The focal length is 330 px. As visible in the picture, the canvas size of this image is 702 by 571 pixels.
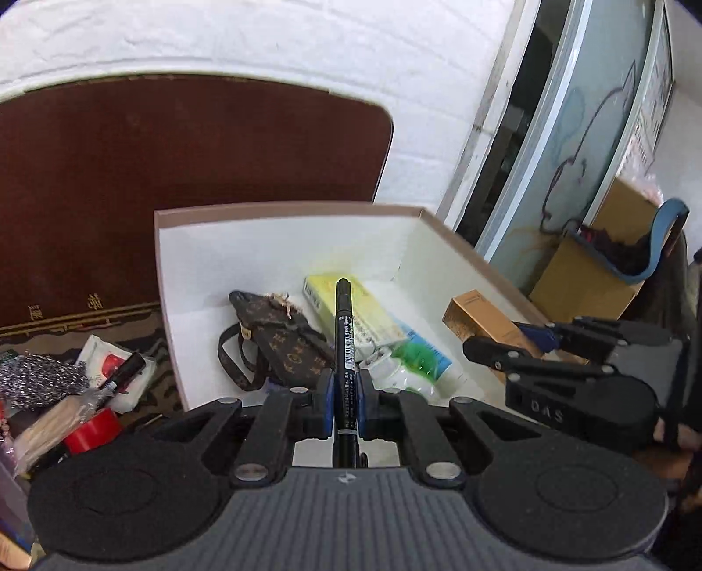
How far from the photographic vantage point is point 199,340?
29.2 centimetres

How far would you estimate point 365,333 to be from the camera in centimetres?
31.3

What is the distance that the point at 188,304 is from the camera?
30.5 cm

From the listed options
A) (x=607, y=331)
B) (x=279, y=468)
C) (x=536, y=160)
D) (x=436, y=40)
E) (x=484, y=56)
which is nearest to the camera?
(x=279, y=468)

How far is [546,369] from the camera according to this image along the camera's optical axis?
0.151 meters

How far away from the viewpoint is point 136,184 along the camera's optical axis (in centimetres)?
22.6

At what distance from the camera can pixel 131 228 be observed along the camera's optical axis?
0.247 metres

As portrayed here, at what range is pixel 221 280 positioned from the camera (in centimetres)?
30.8

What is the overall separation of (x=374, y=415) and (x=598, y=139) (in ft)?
3.744

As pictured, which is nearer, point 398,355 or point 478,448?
point 478,448

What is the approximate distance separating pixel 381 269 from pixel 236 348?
221 mm

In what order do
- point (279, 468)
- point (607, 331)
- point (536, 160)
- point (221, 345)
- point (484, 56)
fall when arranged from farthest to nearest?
1. point (536, 160)
2. point (484, 56)
3. point (221, 345)
4. point (607, 331)
5. point (279, 468)

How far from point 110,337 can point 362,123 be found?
33.7 cm

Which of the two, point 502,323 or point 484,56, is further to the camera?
point 484,56

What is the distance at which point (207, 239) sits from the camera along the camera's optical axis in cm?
26.8

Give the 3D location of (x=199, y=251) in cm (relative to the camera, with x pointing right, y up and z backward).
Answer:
(-13.2, 4.2, -27.1)

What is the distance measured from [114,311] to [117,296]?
1.9 centimetres

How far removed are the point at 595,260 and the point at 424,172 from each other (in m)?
0.734

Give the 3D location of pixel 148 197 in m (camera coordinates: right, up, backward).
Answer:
(-0.174, 0.089, -0.241)

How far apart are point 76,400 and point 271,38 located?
0.352 meters

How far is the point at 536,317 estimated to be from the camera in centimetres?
28.2

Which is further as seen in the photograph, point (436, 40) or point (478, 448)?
point (436, 40)

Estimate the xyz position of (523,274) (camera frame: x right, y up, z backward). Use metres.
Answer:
(0.586, 0.076, -0.958)
